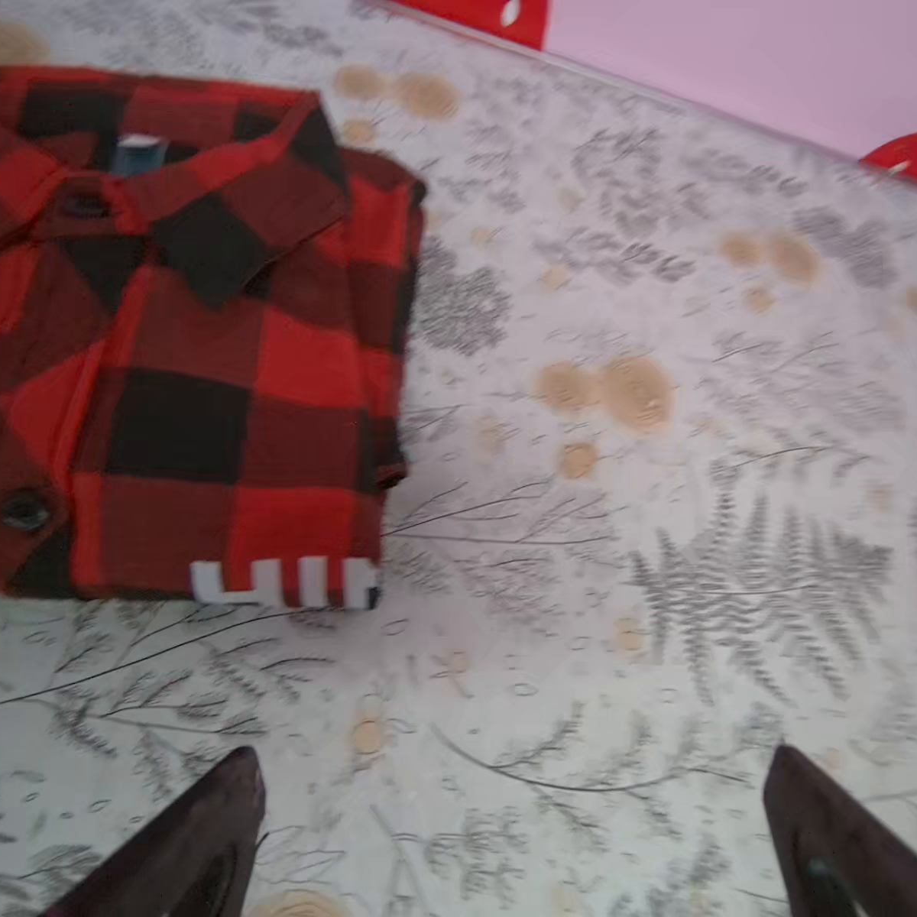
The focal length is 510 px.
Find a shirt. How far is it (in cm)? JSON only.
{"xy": [104, 348], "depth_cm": 17.5}
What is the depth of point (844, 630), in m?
0.256
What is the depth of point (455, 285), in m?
0.278
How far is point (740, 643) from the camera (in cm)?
24.1
